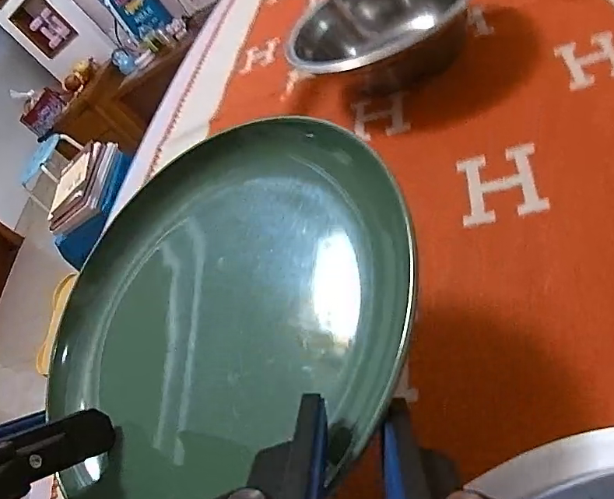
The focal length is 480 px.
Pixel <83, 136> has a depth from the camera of 225 cm.
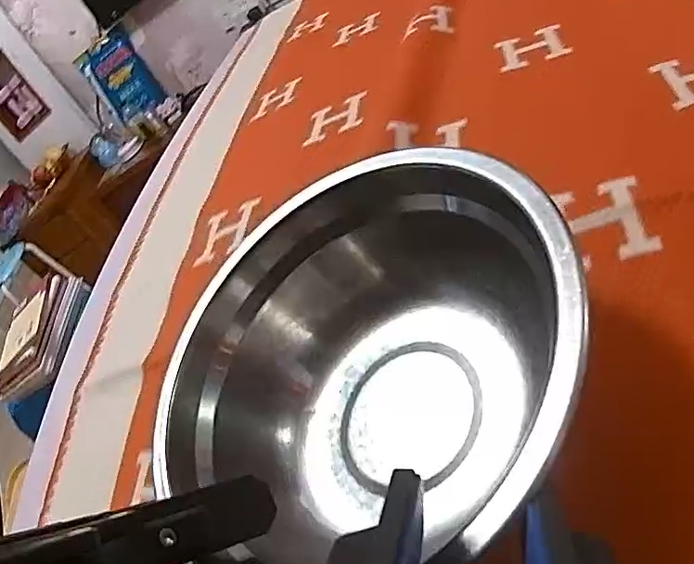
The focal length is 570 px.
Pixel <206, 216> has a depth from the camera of 39 cm.
